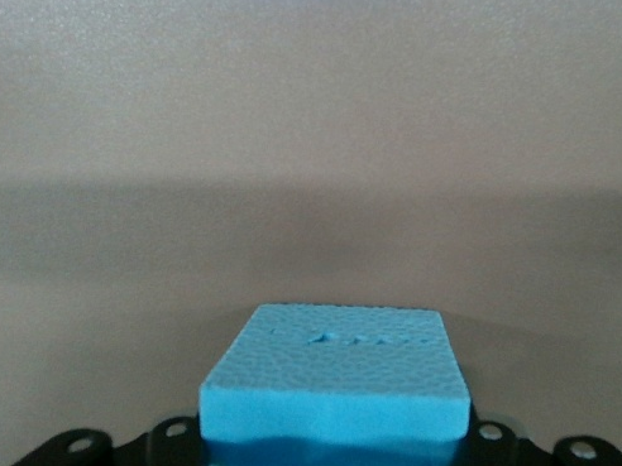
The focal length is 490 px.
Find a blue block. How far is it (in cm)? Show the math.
Pixel: (315, 373)
Opposite edges: (210, 373), (462, 376)
Size in the image = √((462 - 210)² + (376 - 373)²) = 252 px
Real size ≈ 5.9 cm
Depth = focal length · real size / size in the image = 490 · 5.9 / 252 = 11.5 cm
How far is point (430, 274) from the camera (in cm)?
15.7
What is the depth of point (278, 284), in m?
0.16
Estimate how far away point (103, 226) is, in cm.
15.3
